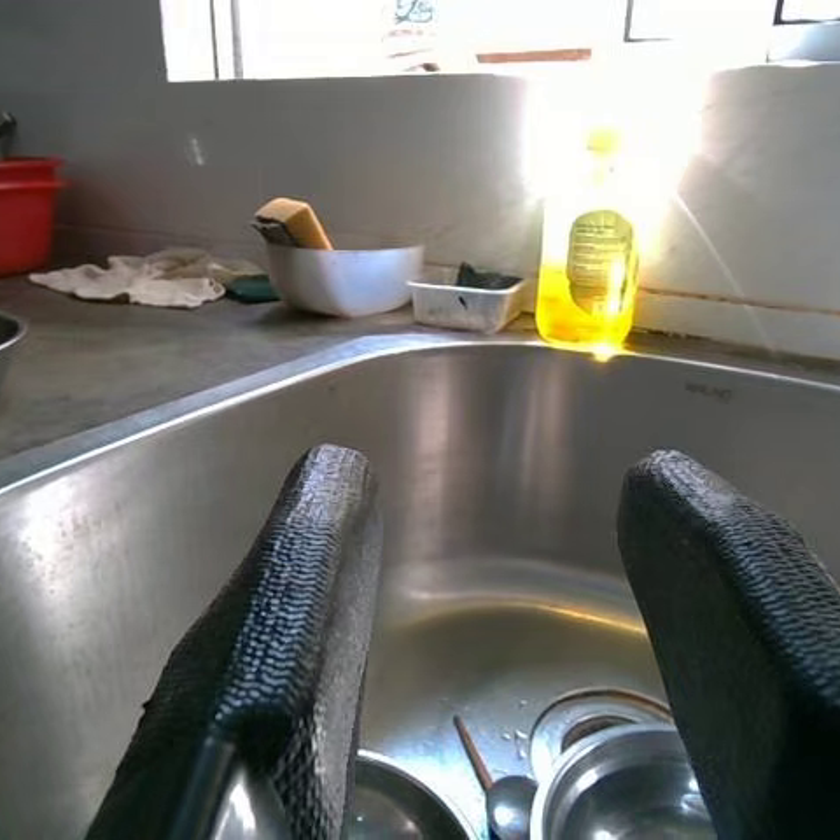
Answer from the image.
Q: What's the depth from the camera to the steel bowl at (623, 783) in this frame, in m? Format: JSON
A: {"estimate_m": 0.360}
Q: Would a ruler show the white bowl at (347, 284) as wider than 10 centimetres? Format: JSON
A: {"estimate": false}
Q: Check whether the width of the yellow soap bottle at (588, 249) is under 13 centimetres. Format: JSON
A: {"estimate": true}
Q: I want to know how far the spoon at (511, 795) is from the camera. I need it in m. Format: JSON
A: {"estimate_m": 0.392}
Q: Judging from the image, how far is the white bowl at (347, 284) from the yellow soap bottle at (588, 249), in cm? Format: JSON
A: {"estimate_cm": 18.2}
